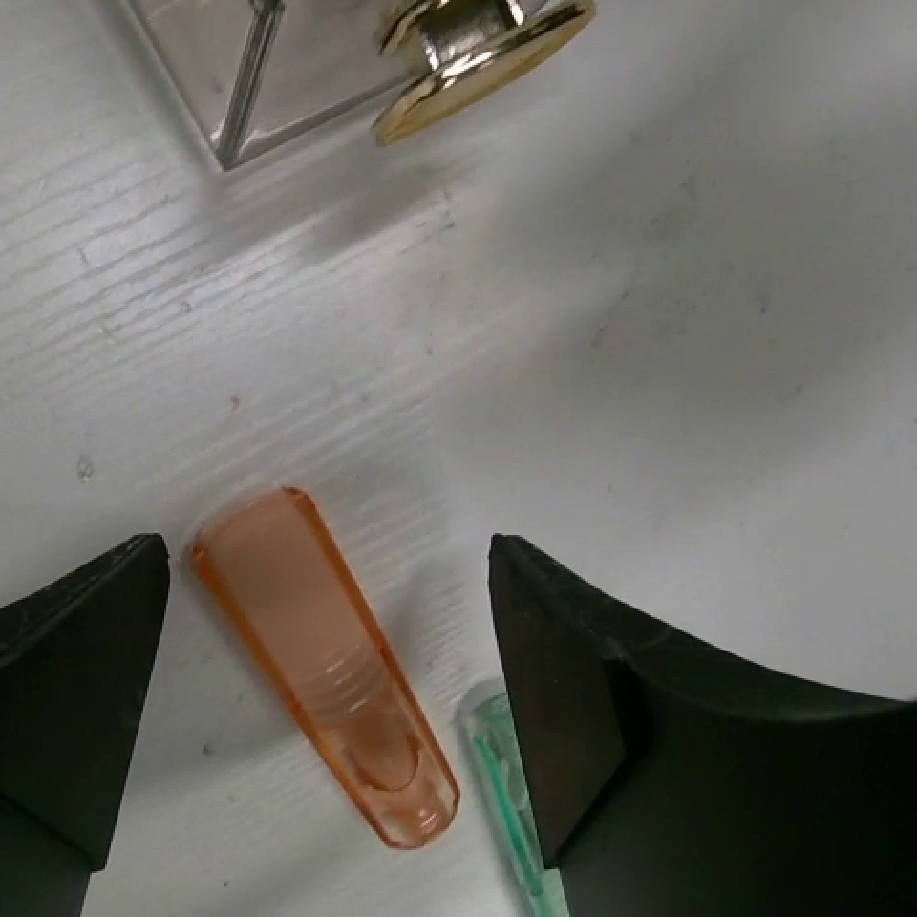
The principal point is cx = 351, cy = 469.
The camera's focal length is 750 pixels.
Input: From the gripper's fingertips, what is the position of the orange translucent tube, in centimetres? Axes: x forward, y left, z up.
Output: (0.5, 1.0, -0.3)
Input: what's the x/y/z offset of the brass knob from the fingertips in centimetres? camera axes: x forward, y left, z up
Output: (-3.3, -2.4, 8.2)
